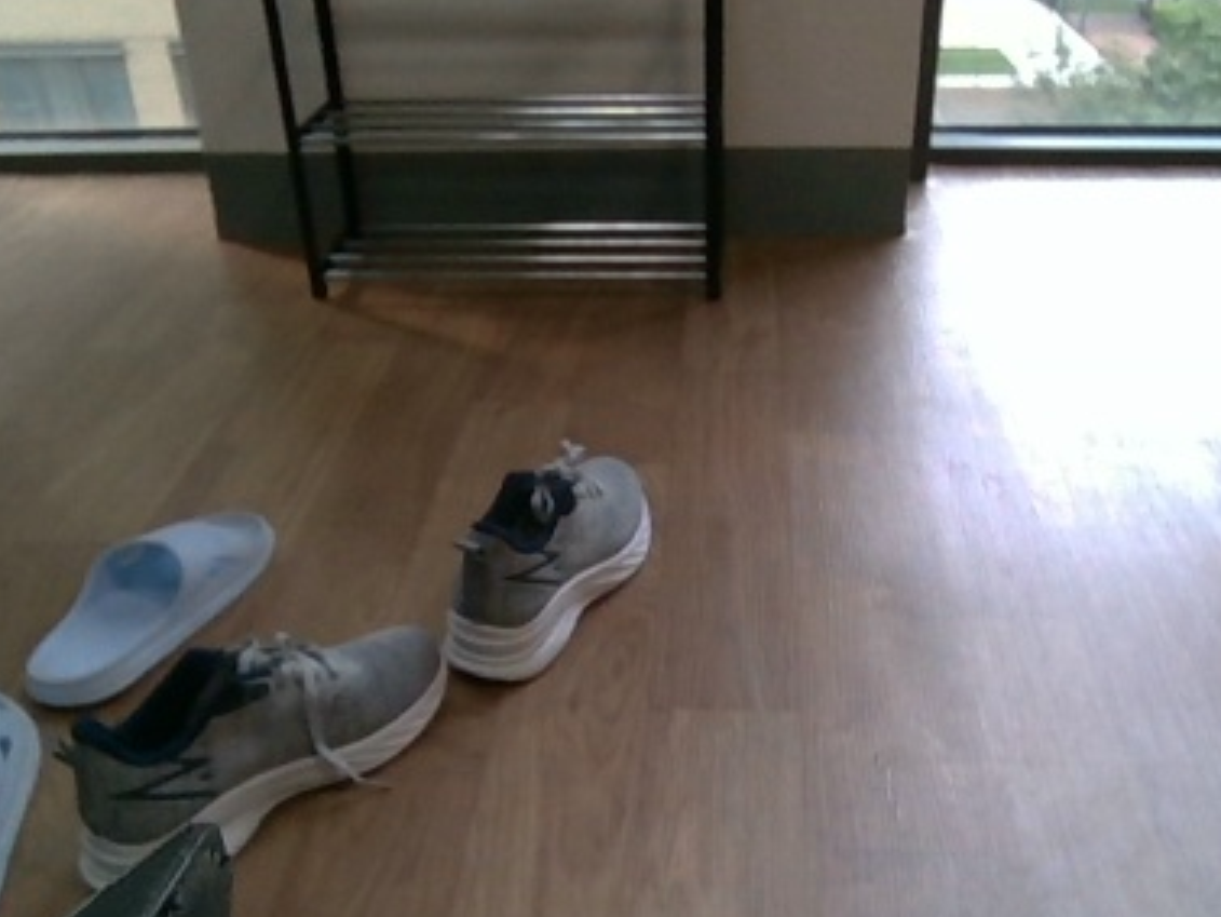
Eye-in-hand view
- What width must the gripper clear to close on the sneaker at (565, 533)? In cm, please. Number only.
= 9.9
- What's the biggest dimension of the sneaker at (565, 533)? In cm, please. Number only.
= 19.9
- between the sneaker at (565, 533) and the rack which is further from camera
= rack
